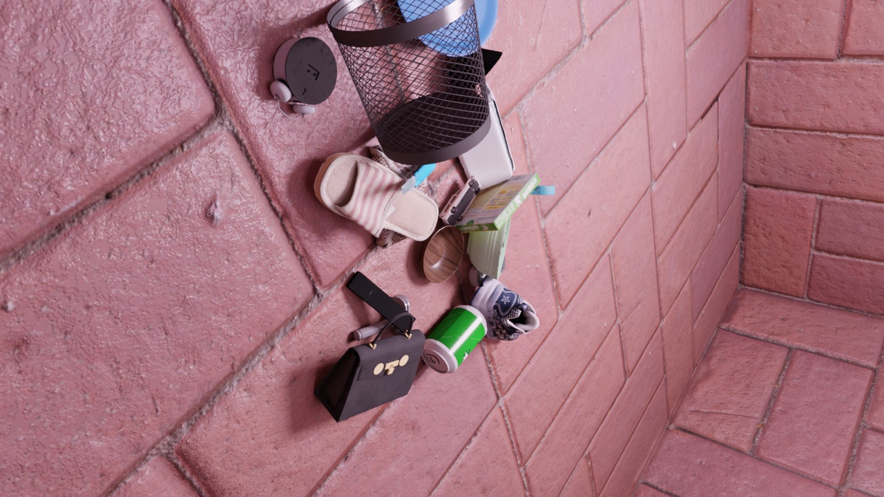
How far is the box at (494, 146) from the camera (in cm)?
127.7
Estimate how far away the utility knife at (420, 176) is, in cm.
108.0
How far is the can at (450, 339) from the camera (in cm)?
132.1
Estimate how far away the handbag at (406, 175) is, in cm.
113.2
